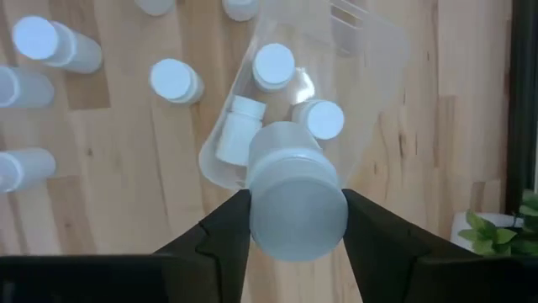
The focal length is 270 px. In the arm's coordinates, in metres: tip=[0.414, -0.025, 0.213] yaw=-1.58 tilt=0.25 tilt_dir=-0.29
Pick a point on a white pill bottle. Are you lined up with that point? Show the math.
White pill bottle: at (293, 198)
Spot straight below the gripper: (296, 199)
Error right in the image ≈ -0.004 m
Error up in the image ≈ 0.005 m
Image right, in the arm's axes = (cos(yaw), sin(yaw)) = (cos(-1.58), sin(-1.58)) = (-0.009, -1.000)
Image up, in the arm's axes = (-sin(yaw), cos(yaw)) = (1.000, -0.009)
Move = error right × image right + error up × image up = -0.004 × (-0.009, -1.000) + 0.005 × (1.000, -0.009) = (0.005, 0.004) m
New position = tip + move = (0.414, -0.025) + (0.005, 0.004) = (0.419, -0.021) m
Distance to move = √(0.005² + 0.004²) = 0.006 m
Lined up (within 0.02 m)? 0.006 < 0.02, so yes
